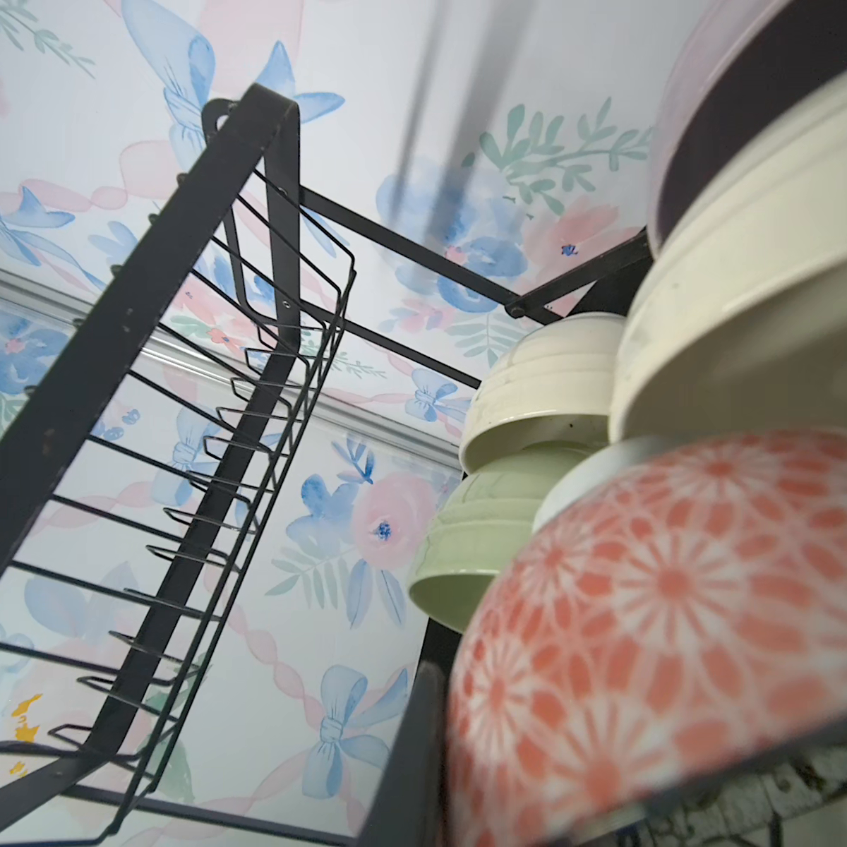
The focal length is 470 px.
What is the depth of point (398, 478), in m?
0.739
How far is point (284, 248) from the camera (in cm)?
26.2
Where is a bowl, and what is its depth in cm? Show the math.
Pixel: (543, 395)
Edges: (530, 333), (552, 440)
Apparent span = √((552 − 530)² + (440 − 333)²) = 109 px
Physical span ≈ 4.2 cm
Distance from the camera = focal length × physical span ÷ apparent span = 470 × 4.2 ÷ 109 = 18.1 cm
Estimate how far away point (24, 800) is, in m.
0.180
